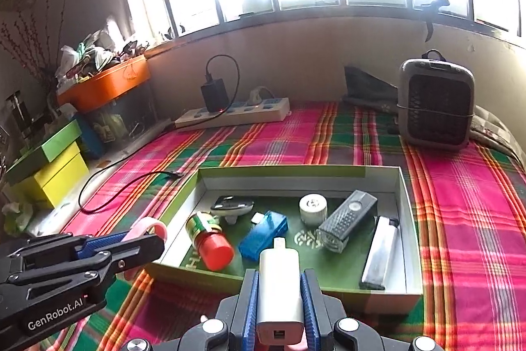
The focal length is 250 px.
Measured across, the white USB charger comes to 0.02m.
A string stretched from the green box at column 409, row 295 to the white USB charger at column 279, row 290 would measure 0.10m.
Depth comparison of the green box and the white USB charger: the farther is the green box.
